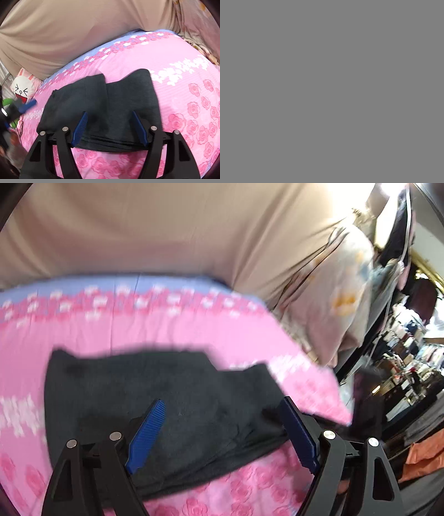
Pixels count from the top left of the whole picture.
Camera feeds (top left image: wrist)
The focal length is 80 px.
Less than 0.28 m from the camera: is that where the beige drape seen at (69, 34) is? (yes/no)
no

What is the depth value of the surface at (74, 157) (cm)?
Close to 13.3 cm.

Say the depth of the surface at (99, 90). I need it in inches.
Depth: 8.1 in.

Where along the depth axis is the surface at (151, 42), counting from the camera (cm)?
29.5 cm, roughly.

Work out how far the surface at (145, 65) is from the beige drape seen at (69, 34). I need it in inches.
Looks like 16.9 in.

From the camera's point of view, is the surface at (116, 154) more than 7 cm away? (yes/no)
yes

